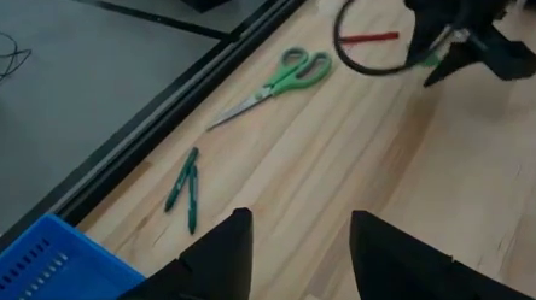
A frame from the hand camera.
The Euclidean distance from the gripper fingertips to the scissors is 443 millimetres.
